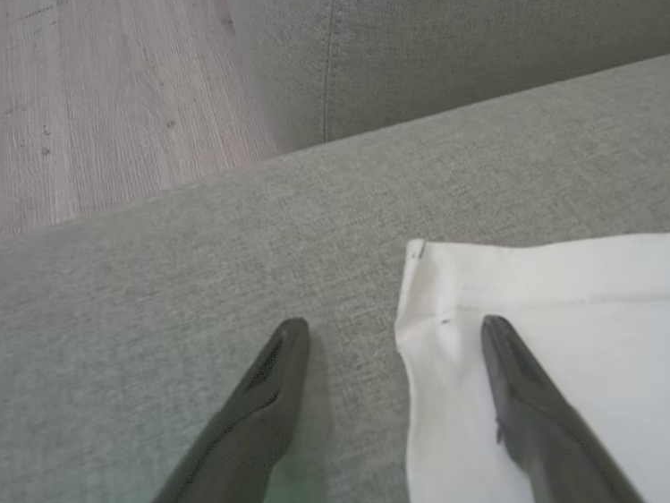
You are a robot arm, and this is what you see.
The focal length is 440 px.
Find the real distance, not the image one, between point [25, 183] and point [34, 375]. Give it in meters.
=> 0.588m
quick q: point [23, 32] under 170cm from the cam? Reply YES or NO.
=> YES
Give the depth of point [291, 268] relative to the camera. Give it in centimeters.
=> 11.6cm
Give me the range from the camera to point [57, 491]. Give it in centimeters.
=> 9.6cm
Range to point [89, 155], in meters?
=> 0.609m
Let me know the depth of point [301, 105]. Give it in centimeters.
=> 31.3cm
